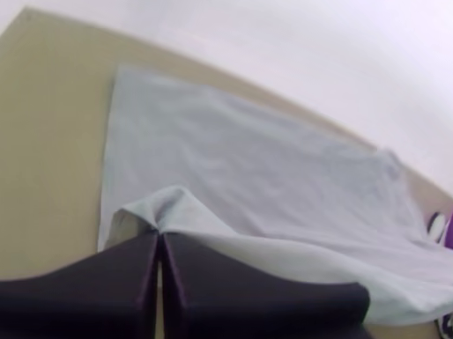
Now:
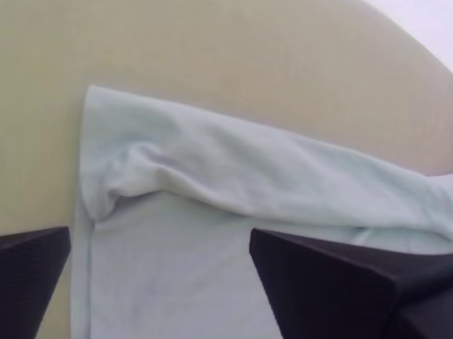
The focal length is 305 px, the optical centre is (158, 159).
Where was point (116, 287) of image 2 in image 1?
hidden
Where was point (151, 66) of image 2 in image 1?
[138, 183]
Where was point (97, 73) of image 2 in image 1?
[100, 183]
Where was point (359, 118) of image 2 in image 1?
[302, 228]
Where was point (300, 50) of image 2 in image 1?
[257, 174]
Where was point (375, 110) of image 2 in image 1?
[320, 221]
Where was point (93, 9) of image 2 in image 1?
[103, 133]
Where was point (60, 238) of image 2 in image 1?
on the gripper
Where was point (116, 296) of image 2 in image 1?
hidden
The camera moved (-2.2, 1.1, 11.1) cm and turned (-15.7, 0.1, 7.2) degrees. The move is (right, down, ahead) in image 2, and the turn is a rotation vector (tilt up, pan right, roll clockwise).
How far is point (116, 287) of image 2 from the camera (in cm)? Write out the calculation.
Same point in image 1: hidden, so can't triangulate
Depth by eye ≈ 21.2 cm
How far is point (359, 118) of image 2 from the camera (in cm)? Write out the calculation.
Same point in image 1: (302, 228)
Lens distortion: too large to triangulate
Depth by eye ≈ 29.7 cm
